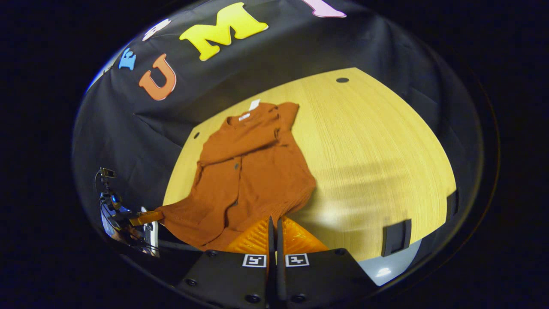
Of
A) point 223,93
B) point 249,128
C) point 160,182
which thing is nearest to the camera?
point 249,128

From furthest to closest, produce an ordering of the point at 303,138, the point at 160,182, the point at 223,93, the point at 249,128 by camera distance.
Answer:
the point at 160,182, the point at 223,93, the point at 249,128, the point at 303,138

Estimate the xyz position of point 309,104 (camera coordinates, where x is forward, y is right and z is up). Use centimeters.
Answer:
(43.2, 11.5, 20.6)

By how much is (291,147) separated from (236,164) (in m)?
0.183

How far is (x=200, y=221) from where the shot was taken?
0.320 m

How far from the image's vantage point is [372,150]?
25.3cm

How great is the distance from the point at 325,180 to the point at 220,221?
282 millimetres

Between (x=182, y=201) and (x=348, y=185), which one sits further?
(x=182, y=201)

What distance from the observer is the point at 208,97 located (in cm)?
57.3

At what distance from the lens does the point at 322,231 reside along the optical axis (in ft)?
0.701

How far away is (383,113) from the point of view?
0.281 meters

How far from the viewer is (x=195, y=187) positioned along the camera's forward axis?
1.451 feet

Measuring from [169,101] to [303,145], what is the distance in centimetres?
73.4

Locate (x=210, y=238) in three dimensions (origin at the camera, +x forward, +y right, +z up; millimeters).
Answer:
(260, -161, -226)

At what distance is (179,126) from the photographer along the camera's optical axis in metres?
0.677

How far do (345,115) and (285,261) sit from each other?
39.9 cm

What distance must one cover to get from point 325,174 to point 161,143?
3.190ft

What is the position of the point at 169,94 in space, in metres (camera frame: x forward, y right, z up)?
(0.484, -0.554, 0.375)

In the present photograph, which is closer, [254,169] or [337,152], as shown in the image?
[337,152]

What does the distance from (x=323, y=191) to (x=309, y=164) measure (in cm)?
7.9

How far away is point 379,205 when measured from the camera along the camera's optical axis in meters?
0.189

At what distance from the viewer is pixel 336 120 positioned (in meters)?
0.345

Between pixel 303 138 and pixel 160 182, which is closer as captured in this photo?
pixel 303 138
